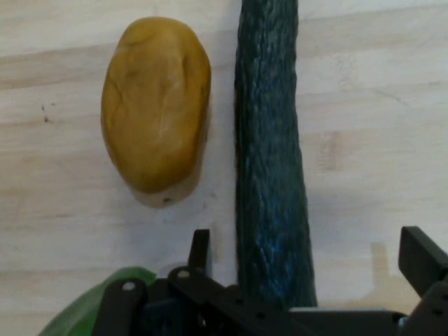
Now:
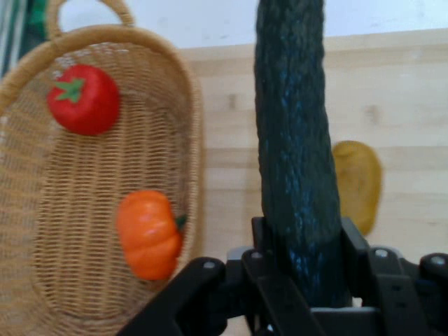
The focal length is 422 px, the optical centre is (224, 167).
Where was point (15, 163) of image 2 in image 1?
out of view
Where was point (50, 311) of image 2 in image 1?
out of view
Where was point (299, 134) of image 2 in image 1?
moved
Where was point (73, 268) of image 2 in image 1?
out of view
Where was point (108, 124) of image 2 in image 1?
out of view
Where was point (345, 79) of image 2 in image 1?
out of view
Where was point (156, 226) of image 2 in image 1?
out of view
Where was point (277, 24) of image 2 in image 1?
moved
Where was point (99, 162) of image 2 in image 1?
out of view
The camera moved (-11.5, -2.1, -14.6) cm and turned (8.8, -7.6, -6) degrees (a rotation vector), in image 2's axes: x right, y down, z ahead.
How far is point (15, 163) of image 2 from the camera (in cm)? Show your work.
Same point in image 1: out of view, so can't triangulate
Depth by eye ≈ 49.0 cm
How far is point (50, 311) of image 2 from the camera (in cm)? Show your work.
Same point in image 1: out of view, so can't triangulate
Depth by eye ≈ 43.5 cm
